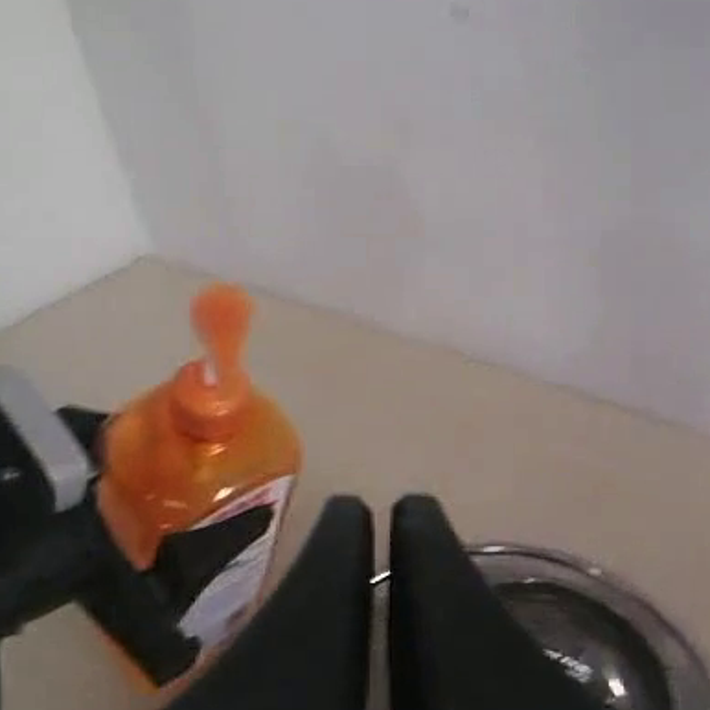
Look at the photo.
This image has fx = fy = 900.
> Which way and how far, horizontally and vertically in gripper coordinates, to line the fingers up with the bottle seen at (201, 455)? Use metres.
0.08 metres to the left / 0.12 metres down.
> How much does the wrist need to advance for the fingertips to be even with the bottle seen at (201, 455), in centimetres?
Around 24 centimetres.
